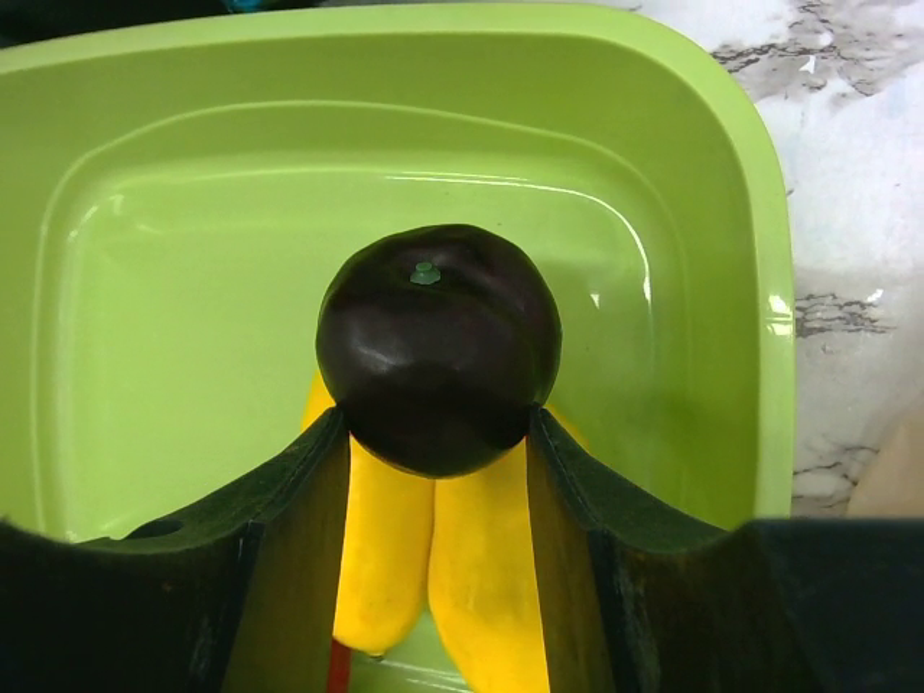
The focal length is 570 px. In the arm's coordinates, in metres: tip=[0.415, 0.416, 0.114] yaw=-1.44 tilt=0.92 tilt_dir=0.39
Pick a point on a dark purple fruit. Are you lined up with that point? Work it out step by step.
Dark purple fruit: pixel (438, 347)
Spot straight below the gripper: (442, 424)
Gap right in the picture: about 0.009 m
Gap up in the picture: about 0.020 m
Picture right, in the arm's axes = (cos(yaw), sin(yaw)) = (cos(-1.44), sin(-1.44)) = (0.130, -0.991)
Picture up, in the arm's axes = (-sin(yaw), cos(yaw)) = (0.991, 0.130)
Move = gap right * picture right + gap up * picture up = 0.009 * (0.130, -0.991) + 0.020 * (0.991, 0.130) = (0.021, -0.006) m
Target = tip + move = (0.415, 0.416) + (0.021, -0.006) = (0.436, 0.410) m
Length of the move = sqrt(0.021^2 + (-0.006)^2) = 0.022 m
Lined up (within 0.02 m)? 0.022 >= 0.02, so no
